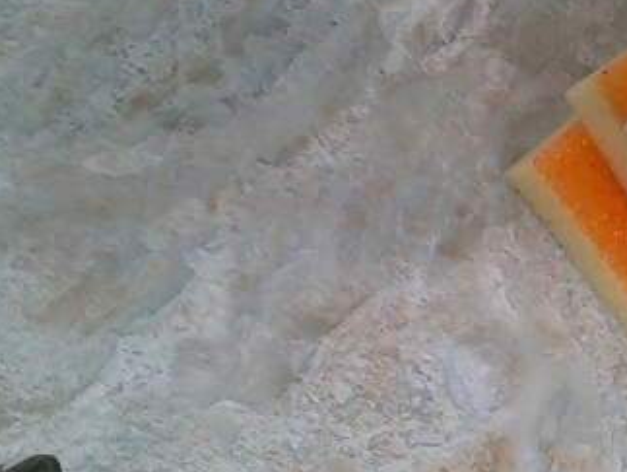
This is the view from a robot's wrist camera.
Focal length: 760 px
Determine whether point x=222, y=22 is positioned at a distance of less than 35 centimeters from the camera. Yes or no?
yes
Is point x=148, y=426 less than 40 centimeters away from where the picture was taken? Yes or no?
yes
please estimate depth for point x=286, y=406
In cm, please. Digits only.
19.3
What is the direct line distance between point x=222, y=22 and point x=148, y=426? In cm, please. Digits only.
10.3
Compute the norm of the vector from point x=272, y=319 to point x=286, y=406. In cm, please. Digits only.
2.2
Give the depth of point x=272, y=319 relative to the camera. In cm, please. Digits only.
19.5
